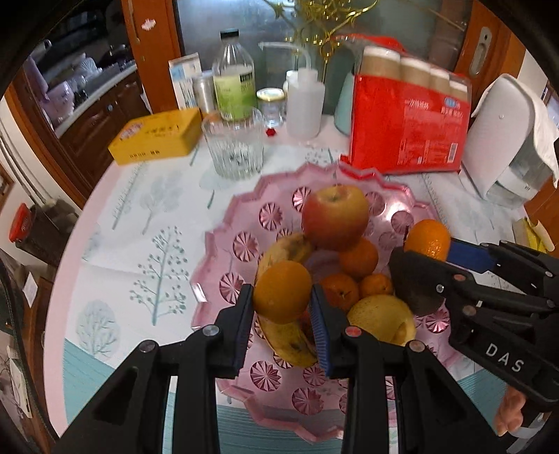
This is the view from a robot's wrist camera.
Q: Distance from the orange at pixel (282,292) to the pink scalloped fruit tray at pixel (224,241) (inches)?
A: 4.1 inches.
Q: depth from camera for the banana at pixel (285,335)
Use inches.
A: 6.4 inches.
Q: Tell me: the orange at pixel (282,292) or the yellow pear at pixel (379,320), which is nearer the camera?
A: The orange.
